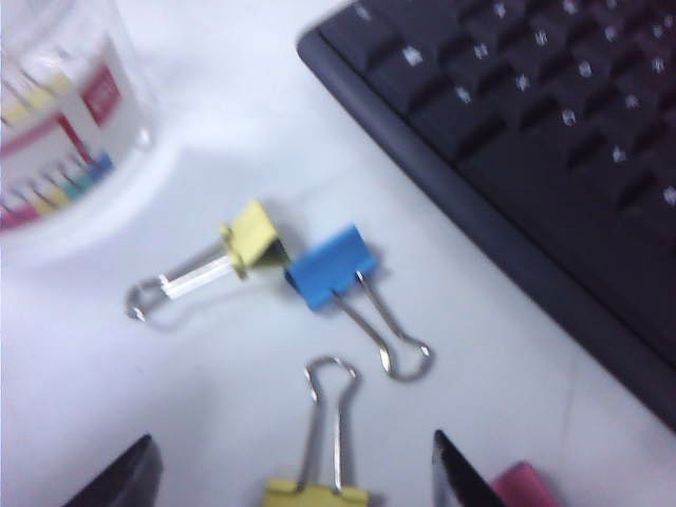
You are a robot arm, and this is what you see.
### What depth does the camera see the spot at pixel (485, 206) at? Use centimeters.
14.5

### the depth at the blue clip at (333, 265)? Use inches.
5.7

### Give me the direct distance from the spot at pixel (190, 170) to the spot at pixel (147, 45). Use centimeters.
6.7

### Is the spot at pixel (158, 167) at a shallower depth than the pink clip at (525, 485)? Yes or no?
no

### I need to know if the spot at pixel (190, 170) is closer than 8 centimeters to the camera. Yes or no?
no

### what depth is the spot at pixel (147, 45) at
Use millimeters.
196

